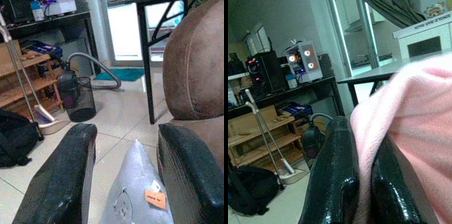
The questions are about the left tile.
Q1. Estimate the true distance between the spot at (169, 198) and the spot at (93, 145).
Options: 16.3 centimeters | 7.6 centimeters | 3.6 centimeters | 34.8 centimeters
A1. 3.6 centimeters

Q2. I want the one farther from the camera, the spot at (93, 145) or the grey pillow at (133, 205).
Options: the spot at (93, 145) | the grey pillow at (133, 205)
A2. the grey pillow at (133, 205)

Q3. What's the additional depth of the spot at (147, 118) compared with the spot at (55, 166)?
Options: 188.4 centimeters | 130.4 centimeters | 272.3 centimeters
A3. 130.4 centimeters

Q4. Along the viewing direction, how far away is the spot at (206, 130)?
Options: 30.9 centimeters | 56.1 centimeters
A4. 56.1 centimeters

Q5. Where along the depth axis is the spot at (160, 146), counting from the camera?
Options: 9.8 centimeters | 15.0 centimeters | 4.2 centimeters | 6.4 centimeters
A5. 9.8 centimeters

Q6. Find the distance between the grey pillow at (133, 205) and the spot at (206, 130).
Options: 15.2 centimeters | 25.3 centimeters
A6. 25.3 centimeters

